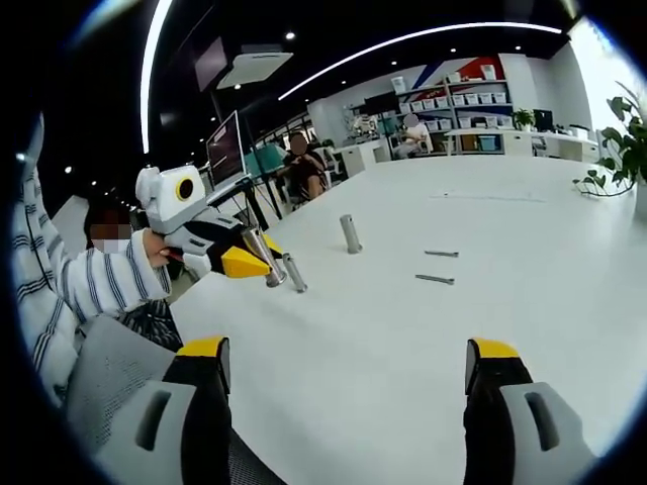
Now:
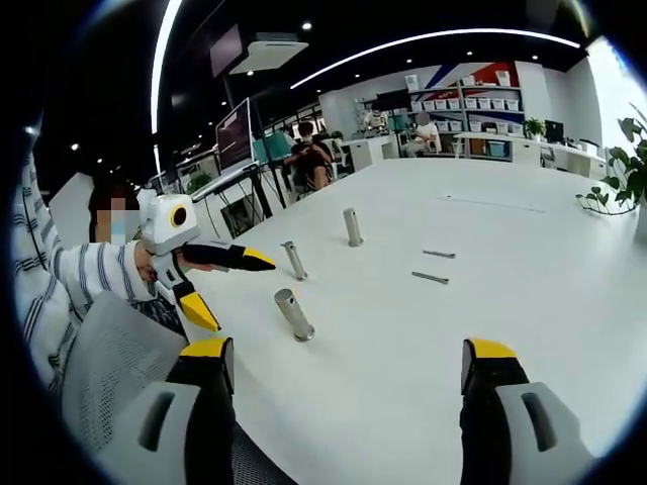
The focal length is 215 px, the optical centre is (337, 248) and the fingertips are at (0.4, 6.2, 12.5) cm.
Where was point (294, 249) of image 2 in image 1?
[292, 260]
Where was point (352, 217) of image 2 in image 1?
[349, 224]
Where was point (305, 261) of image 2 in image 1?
[304, 272]
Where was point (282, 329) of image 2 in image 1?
[283, 340]
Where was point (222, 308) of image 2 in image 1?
[223, 321]
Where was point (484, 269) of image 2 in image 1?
[488, 265]
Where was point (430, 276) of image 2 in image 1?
[434, 278]
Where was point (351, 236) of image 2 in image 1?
[349, 244]
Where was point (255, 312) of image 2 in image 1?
[256, 324]
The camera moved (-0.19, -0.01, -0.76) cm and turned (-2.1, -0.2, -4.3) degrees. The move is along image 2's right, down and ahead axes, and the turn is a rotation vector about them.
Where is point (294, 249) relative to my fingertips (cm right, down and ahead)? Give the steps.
Same point in image 1: (292, 260)
Lens distortion: small
Corrected for the turn = (292, 260) rotated by (2.1, 0.2, 4.3) degrees = (292, 249)
Disparity in x = 292 - 294 = -2 px, too small to triangulate
Depth ≈ 30.3 cm
Right of the camera = (x - centre x) × depth / focal length = (294 - 337) × 30.3 / 215 = -6.1 cm
Down from the camera = (y - centre y) × depth / focal length = (249 - 248) × 30.3 / 215 = 0.1 cm
From the fingertips = (right, down, depth) - fingertips = (-6.1, 0.1, 30.3) - (0.4, 6.2, 12.5) = (-6.5, -6.1, 17.8) cm
Is that point where the fingertips would close? no
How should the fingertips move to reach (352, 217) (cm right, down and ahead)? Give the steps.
Same point in image 1: (349, 224)
Lens distortion: small
Corrected for the turn = (349, 224) rotated by (2.1, 0.2, 4.3) degrees = (352, 217)
Disparity in x = 352 - 352 = 0 px, too small to triangulate
Depth ≈ 35.2 cm
Right of the camera = (x - centre x) × depth / focal length = (352 - 337) × 35.2 / 215 = 2.5 cm
Down from the camera = (y - centre y) × depth / focal length = (217 - 248) × 35.2 / 215 = -5.1 cm
From the fingertips = (right, down, depth) - fingertips = (2.5, -5.1, 35.2) - (0.4, 6.2, 12.5) = (2.1, -11.3, 22.7) cm
Is that point where the fingertips would close? no
